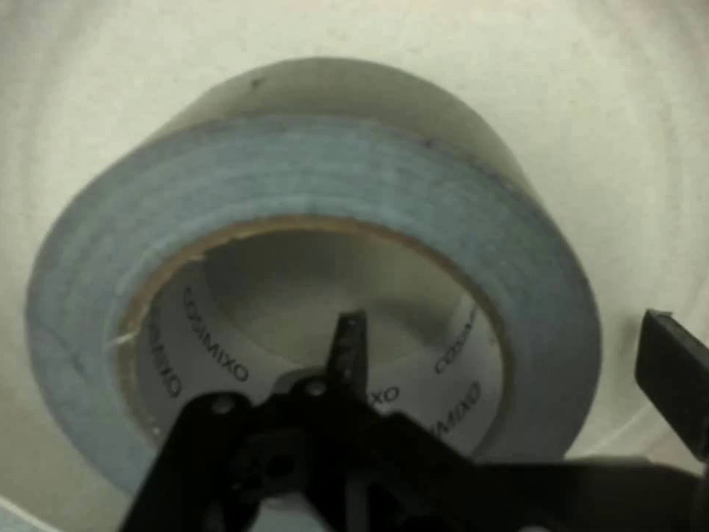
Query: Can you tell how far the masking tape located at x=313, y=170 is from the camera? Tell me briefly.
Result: Close to 98 mm.
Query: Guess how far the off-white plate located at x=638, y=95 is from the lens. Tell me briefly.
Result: 136 mm or so.
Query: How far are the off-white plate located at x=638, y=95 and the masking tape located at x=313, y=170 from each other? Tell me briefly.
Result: 94 mm or so.
